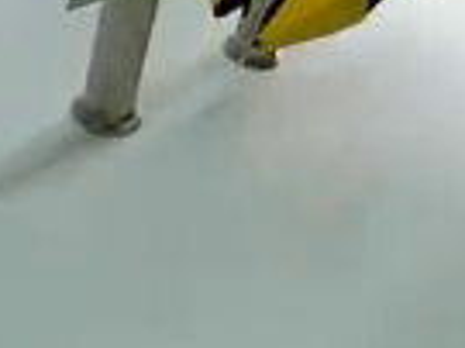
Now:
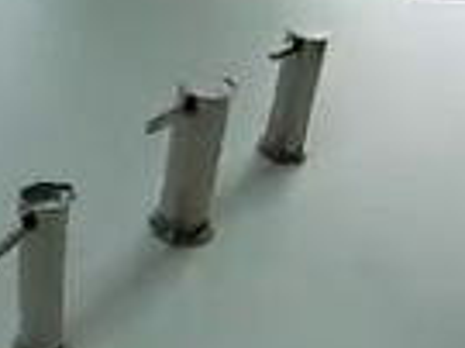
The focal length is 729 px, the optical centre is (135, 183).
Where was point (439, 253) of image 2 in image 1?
[380, 169]
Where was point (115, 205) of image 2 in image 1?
[42, 90]
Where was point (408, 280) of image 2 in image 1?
[342, 193]
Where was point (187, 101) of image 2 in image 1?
out of view
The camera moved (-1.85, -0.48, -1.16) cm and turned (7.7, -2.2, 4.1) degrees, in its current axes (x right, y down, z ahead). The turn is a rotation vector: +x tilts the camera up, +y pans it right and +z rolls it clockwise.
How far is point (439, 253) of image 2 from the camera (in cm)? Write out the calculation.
In image 1: (380, 169)
Lens distortion: too large to triangulate
Depth ~ 29.9 cm
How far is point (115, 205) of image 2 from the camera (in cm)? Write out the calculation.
In image 1: (42, 90)
Lens distortion: small
Without the rotation = (42, 90) rotated by (-7.7, 2.2, -4.1) degrees = (68, 194)
Parallax in x = 68 - 115 = -47 px
Pixels from centre = 68 - 135 = -67 px
Depth = (focal length * move right - pixels from centre * move ahead) / parallax = (729 * (-1.85) - (-67) * (-1.16)) / (-47) = (-1348.65 - 77.72) / (-47) = -1426.37 / (-47) = 30.3 cm
